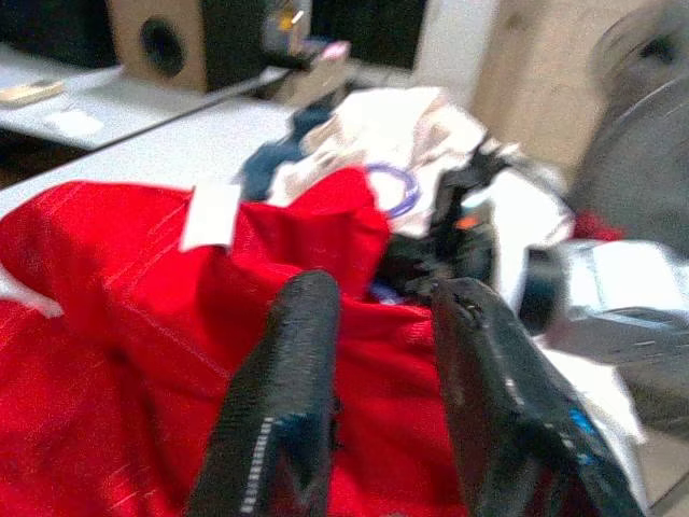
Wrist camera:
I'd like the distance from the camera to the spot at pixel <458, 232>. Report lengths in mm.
Approximately 234 millimetres.
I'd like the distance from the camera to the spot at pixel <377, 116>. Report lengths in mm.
Approximately 473 millimetres.
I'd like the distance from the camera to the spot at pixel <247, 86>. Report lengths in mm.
Approximately 983 millimetres.
